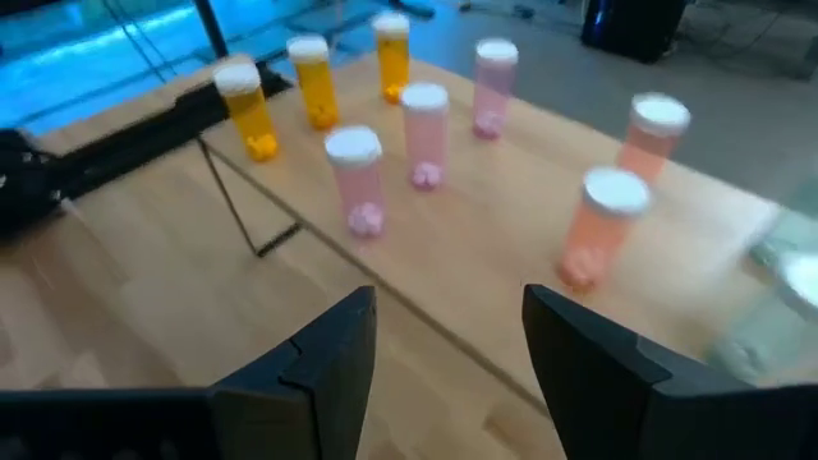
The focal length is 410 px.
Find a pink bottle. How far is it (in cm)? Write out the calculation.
Location: (350, 142)
Edge pixels: (337, 187), (379, 176)
Span in pixels = √((379 - 337)² + (187 - 176)²) = 43 px
True span ≈ 2.2 cm
Depth = focal length × true span / span in pixels = 410 × 2.2 / 43 = 21.0 cm
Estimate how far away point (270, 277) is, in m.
0.404
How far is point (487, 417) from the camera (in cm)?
31.3
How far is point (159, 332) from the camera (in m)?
0.367
